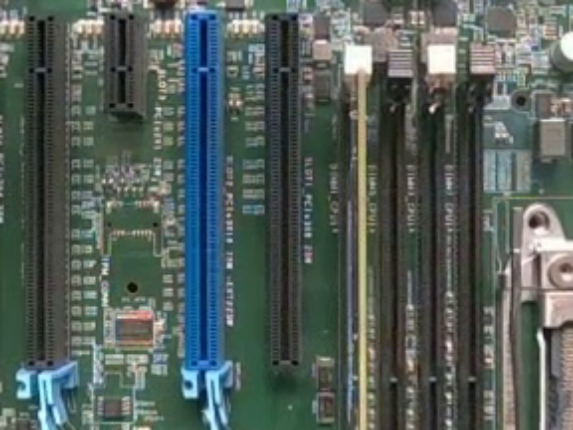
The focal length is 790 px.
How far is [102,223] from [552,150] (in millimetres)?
120

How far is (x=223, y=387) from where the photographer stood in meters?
0.20

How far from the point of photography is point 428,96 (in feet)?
0.67

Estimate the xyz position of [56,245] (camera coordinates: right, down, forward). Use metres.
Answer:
(-0.060, 0.008, 0.206)

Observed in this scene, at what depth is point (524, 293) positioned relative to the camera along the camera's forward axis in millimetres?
204

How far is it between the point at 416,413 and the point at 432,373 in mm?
11

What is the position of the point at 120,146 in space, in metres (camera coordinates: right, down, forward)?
(-0.044, -0.018, 0.209)

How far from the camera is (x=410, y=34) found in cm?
20.9

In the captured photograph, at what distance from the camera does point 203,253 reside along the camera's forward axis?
20.2 centimetres

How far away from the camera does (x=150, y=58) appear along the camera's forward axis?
0.21 meters

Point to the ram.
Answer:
(363, 273)

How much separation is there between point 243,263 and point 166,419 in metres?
0.05

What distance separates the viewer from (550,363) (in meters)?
0.20

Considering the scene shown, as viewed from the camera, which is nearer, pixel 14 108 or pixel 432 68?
pixel 432 68

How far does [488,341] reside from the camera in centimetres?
20.6
